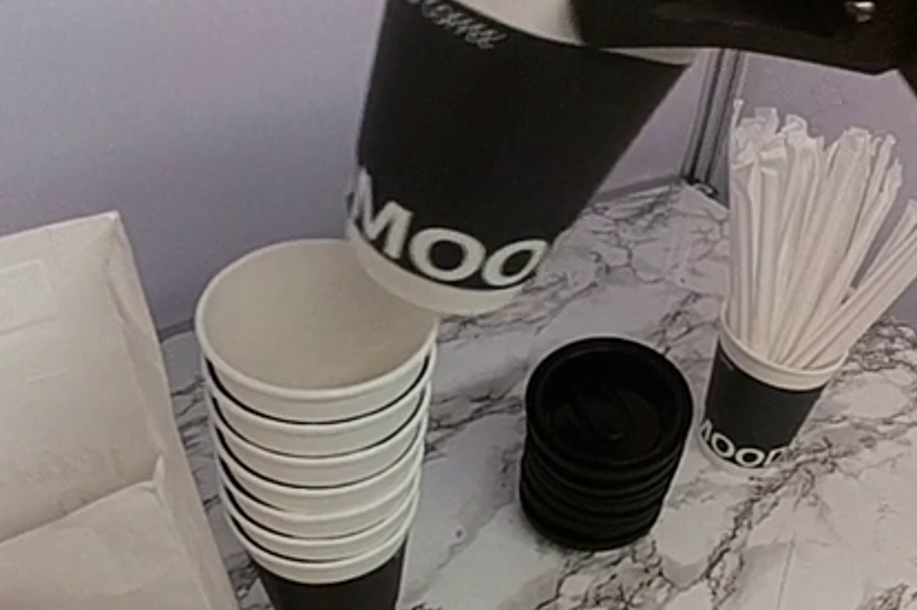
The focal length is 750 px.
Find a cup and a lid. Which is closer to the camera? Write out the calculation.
Cup: pixel (493, 131), depth ≈ 16.5 cm
Lid: pixel (606, 398), depth ≈ 41.8 cm
Comparison: 16.5 < 41.8
Closer to the camera: cup
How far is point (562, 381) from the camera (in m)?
0.413
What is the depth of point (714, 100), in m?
0.847
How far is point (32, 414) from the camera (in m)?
0.200
